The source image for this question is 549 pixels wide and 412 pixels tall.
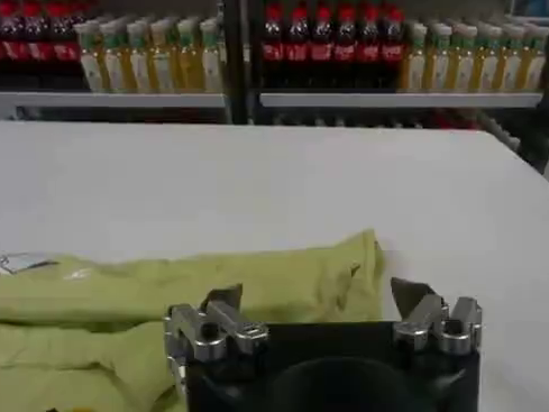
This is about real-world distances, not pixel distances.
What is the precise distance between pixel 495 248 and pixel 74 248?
0.418m

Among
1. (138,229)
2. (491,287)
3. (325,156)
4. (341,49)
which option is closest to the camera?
(491,287)

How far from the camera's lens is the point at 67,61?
1.184m

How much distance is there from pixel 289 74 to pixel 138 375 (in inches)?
41.85

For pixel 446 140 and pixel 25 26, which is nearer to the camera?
pixel 446 140

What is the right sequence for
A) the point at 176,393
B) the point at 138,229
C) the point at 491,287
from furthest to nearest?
the point at 138,229
the point at 491,287
the point at 176,393

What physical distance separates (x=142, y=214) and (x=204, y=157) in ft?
0.559

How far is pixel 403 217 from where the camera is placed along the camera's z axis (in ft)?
1.349

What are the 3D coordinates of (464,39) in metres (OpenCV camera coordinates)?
(0.562, -0.493, 1.054)

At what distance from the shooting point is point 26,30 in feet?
3.781

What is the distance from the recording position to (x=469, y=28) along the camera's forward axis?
3.424ft

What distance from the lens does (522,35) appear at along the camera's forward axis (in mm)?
1036

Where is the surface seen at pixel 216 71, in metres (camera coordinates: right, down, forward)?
(-0.174, -0.408, 1.155)

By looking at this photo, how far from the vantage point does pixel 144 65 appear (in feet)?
3.828

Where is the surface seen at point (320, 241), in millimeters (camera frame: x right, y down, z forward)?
(47, 36, 375)

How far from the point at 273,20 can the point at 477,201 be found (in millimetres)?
875

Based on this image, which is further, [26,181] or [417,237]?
[26,181]

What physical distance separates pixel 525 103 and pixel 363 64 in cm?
53.4

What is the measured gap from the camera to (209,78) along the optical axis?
3.817ft

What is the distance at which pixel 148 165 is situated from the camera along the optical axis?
1.817ft

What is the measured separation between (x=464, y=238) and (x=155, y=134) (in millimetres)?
526

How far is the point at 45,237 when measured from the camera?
40.0 cm
